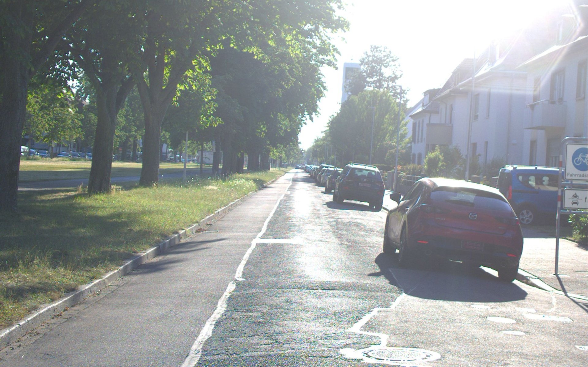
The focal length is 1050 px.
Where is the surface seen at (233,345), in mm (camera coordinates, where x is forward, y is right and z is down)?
(8845, -493, 1387)

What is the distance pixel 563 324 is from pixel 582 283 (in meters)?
5.75

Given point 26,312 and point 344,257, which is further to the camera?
point 344,257

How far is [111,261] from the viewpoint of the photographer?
48.0 feet

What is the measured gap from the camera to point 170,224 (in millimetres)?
21251

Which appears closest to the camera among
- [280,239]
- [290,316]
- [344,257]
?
[290,316]

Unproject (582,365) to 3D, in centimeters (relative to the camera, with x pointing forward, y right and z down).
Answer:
(847, 234, 149)

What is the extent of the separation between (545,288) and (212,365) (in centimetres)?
910

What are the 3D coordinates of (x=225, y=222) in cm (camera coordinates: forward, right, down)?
(2748, -173, 110)

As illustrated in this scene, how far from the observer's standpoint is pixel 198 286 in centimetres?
1299

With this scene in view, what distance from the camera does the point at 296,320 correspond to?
10.4m

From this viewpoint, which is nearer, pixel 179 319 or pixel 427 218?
pixel 179 319

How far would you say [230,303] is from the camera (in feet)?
37.4

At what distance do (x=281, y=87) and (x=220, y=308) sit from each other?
5827cm

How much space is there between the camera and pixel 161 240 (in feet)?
59.9

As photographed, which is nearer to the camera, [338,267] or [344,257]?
[338,267]

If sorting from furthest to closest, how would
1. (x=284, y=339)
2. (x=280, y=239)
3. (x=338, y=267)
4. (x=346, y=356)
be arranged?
(x=280, y=239) → (x=338, y=267) → (x=284, y=339) → (x=346, y=356)

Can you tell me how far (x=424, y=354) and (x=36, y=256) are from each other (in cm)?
625

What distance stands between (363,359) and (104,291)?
5052 mm

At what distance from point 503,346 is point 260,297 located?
11.7ft

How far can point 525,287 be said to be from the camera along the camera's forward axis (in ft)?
50.4

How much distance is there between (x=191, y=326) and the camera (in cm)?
987

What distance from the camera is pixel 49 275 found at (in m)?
12.2
